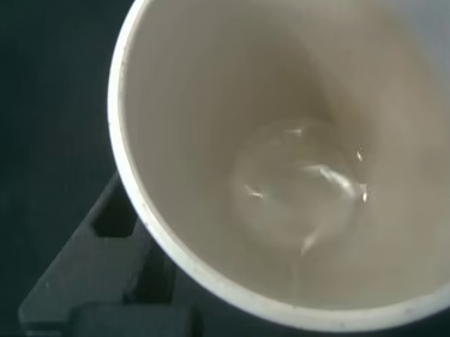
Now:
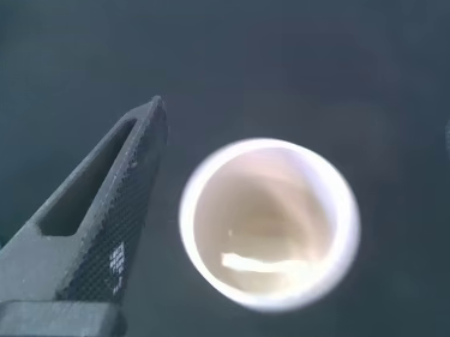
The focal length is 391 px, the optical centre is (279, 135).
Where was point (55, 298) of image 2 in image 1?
on the gripper
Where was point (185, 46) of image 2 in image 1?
out of view
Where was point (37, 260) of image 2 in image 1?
on the gripper
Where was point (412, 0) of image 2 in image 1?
out of view
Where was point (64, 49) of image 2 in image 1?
out of view
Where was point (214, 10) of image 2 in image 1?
out of view
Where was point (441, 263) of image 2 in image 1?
out of view
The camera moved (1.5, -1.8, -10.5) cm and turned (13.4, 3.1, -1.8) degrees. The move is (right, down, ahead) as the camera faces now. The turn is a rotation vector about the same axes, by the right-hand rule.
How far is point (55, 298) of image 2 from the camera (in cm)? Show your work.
Match in image 1: it moves with the camera, so can't triangulate
Estimated depth ≈ 6.9 cm
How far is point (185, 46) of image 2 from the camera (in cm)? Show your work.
Match in image 1: out of view, so can't triangulate
Estimated depth ≈ 37.7 cm
